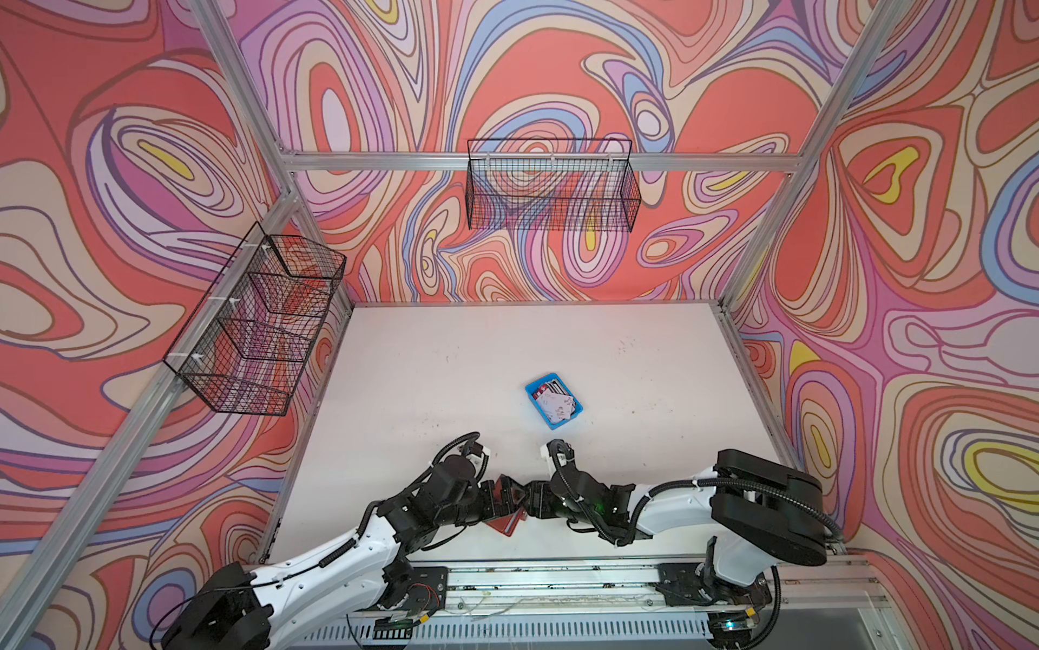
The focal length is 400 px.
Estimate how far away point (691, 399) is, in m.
1.031
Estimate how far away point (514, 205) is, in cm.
104.4
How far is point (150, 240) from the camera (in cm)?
60.3
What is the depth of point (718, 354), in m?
1.137
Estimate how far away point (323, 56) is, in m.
0.781
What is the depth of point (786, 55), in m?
0.799
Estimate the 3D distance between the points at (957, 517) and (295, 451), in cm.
128.3
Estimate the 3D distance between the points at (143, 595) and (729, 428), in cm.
113.9
